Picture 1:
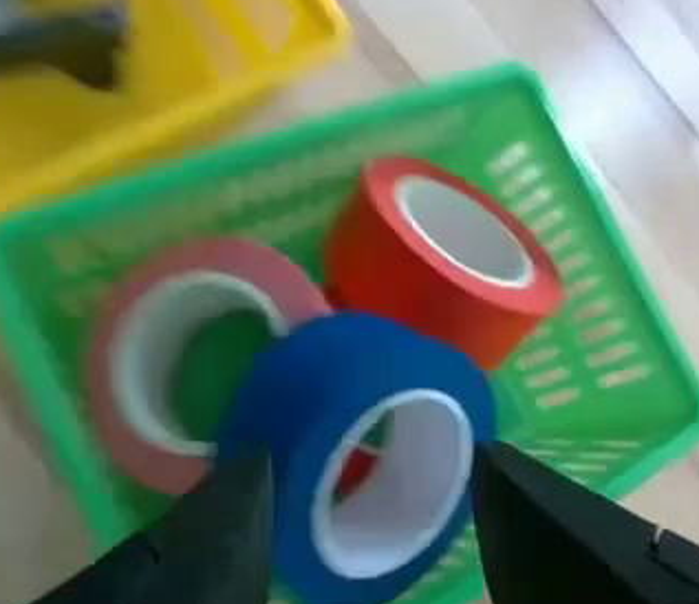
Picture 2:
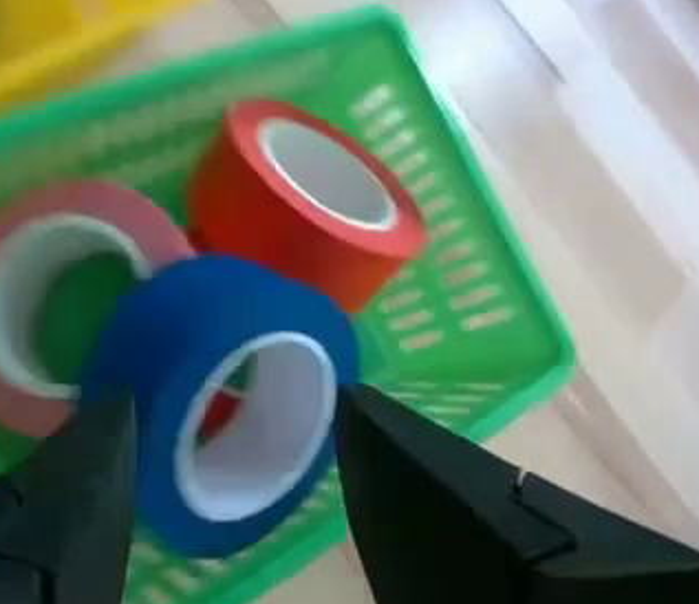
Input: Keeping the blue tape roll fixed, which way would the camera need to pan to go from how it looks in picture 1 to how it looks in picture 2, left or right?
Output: right
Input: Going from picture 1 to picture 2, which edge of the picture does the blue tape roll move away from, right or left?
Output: right
